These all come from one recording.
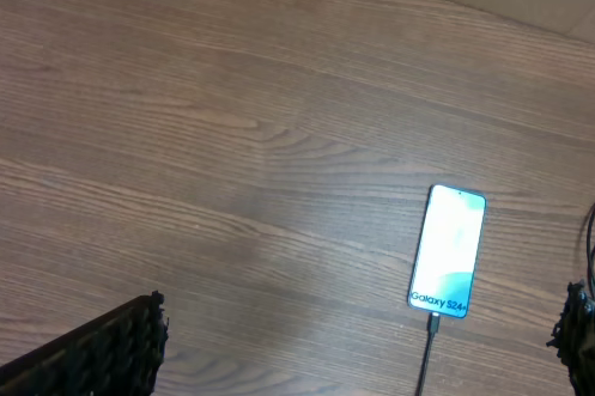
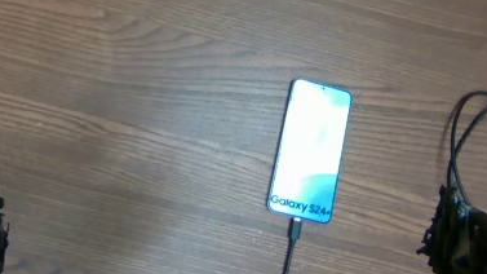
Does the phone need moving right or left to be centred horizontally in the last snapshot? left
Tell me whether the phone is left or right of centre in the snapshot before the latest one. right
